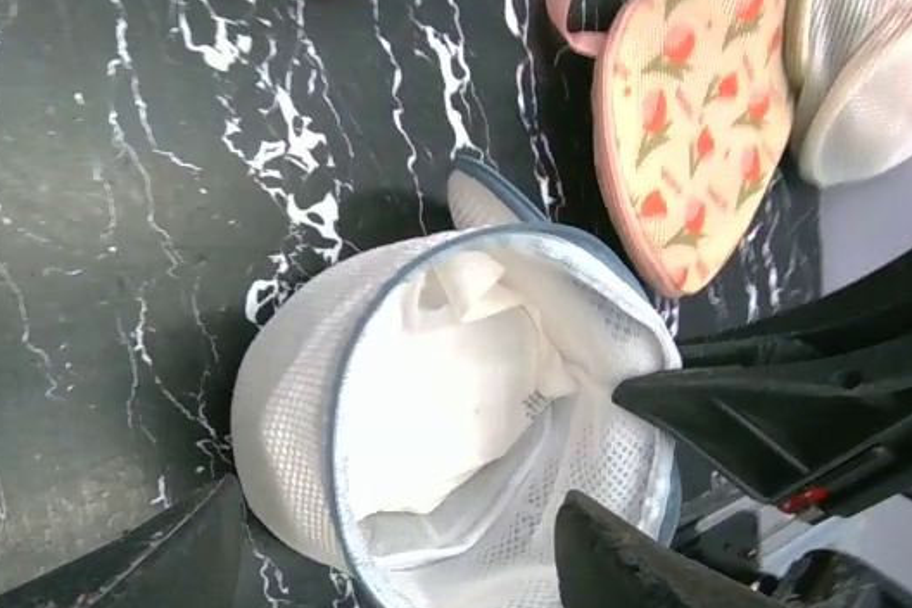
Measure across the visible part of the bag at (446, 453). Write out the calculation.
Actual span ~ 13.9 cm
Opposite edges: (340, 569), (621, 264)
Span in the image = sqrt((621 - 340)**2 + (569 - 264)**2) = 415 px
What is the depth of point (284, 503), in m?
0.288
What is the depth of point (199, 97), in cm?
31.9
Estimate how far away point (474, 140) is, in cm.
40.8
